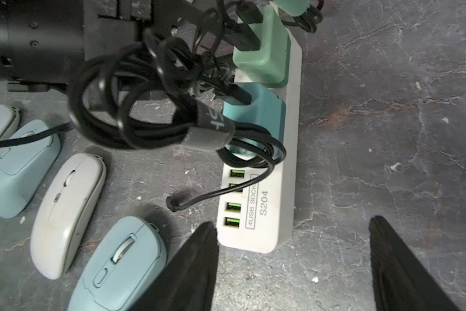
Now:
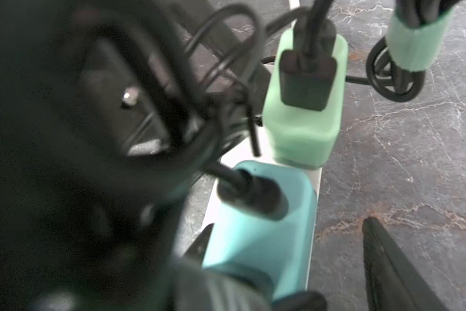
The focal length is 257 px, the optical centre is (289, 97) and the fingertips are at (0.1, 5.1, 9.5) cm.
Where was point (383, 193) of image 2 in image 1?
[344, 97]
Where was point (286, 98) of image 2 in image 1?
[240, 48]
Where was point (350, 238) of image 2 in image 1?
[323, 127]
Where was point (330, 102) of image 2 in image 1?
[262, 44]
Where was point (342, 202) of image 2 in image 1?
[317, 107]
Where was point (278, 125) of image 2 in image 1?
[239, 63]
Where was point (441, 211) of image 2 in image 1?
[383, 101]
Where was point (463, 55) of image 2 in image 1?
out of view
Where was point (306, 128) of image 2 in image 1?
[252, 61]
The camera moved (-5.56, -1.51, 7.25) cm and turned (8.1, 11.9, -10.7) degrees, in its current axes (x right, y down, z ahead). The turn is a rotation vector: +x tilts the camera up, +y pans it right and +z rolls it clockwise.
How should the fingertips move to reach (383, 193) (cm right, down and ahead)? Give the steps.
In image 1: (344, 97)
Lens distortion: small
Without the rotation = (344, 97) rotated by (-8.1, -11.9, 10.7) degrees = (286, 138)
Disparity in x = 286 - 383 = -97 px
Pixels from centre = 286 - 289 = -3 px
Depth = (focal length × move right - pixels from centre × move ahead) / disparity = (257 × (-5.56) - (-3) × 7.25) / (-97) = (-1428.92 - (-21.75)) / (-97) = -1407.17 / (-97) = 14.5 cm
Right of the camera ≈ 5.3 cm
Down from the camera ≈ 5.0 cm
Offset = (right, down, depth) - fingertips = (5.3, 5.0, 14.5) - (0.1, 5.1, 9.5) = (5.2, -0.1, 5.0) cm
Between the fingers? no
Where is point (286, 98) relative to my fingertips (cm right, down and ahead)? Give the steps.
In image 1: (240, 48)
Lens distortion: small
Without the rotation = (240, 48) rotated by (-8.1, -11.9, 10.7) degrees = (191, 69)
Disparity in x = 191 - 286 = -95 px
Pixels from centre = 191 - 289 = -98 px
Depth = (focal length × move right - pixels from centre × move ahead) / disparity = (257 × (-5.56) - (-98) × 7.25) / (-95) = (-1428.92 - (-710.5)) / (-95) = -718.42 / (-95) = 7.6 cm
Right of the camera = (x - centre x) × depth / focal length = (286 - 289) × 7.6 / 257 = -0.1 cm
Down from the camera = (y - centre y) × depth / focal length = (98 - 97) × 7.6 / 257 = 0.0 cm
Offset = (right, down, depth) - fingertips = (-0.1, 0.0, 7.6) - (0.1, 5.1, 9.5) = (-0.2, -5.1, -1.9) cm
Between the fingers? no
